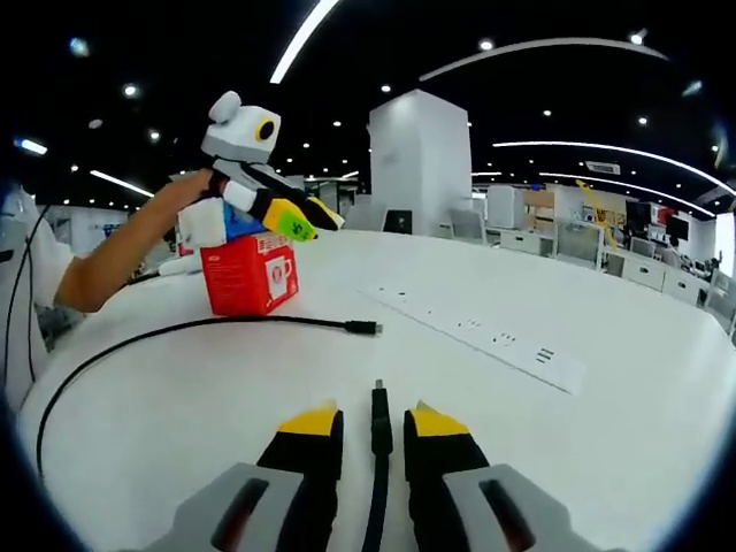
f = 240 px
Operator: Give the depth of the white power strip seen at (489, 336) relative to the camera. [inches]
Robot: The distance from the camera to the white power strip seen at (489, 336) is 8 in.
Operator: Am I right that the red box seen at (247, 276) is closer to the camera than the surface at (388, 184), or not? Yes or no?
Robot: yes
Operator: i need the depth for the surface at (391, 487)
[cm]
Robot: The surface at (391, 487) is at a depth of 8 cm.
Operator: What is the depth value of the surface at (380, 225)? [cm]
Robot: The range from the camera to the surface at (380, 225) is 154 cm.
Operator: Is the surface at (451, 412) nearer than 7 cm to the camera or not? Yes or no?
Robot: no
